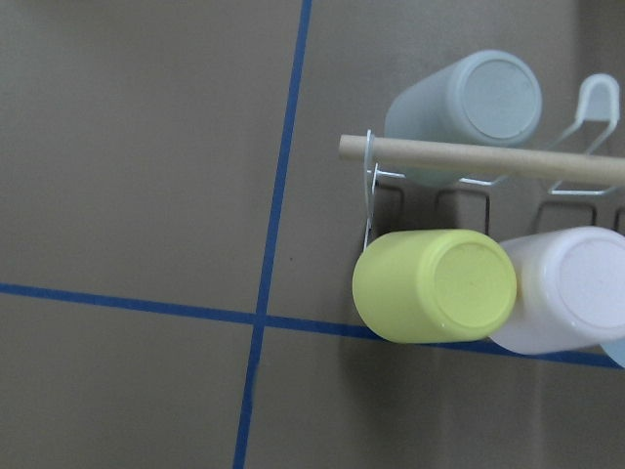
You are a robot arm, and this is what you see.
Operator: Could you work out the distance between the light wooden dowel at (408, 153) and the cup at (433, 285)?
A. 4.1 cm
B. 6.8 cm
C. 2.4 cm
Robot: B
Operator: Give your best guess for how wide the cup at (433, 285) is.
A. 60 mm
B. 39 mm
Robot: A
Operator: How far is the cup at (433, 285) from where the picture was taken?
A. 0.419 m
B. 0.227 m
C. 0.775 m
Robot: B
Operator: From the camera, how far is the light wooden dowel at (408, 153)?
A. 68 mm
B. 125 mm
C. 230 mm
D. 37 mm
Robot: C
